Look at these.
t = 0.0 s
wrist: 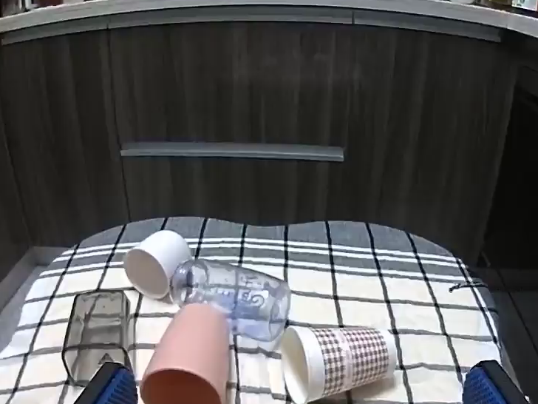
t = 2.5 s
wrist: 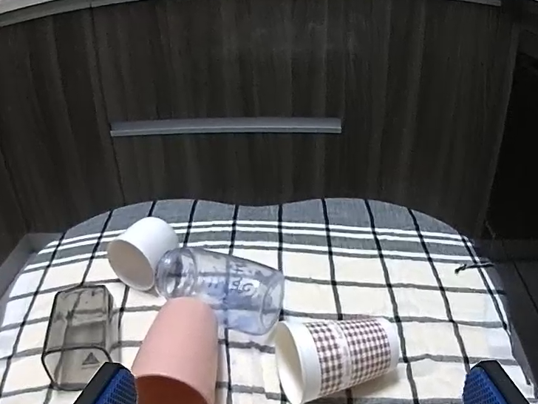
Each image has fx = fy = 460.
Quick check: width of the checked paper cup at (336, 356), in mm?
60 millimeters, roughly.
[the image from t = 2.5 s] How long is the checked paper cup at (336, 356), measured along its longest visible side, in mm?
It's 113 millimeters long.
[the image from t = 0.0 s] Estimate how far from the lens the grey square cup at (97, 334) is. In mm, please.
The depth is 463 millimeters.
